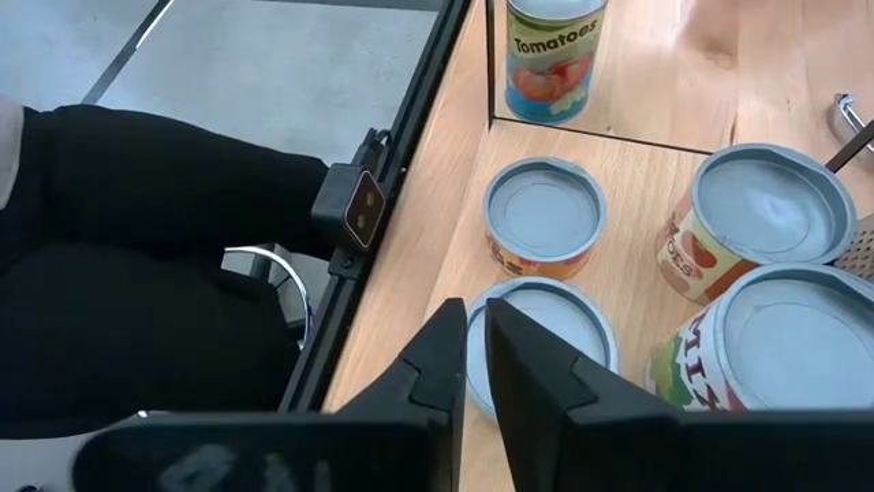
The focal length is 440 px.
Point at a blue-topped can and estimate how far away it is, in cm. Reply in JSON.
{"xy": [553, 26], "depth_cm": 27.3}
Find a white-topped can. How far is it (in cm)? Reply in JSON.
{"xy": [772, 353], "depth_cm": 14.9}
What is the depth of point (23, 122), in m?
0.537
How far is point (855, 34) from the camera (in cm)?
35.2
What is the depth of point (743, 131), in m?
0.327
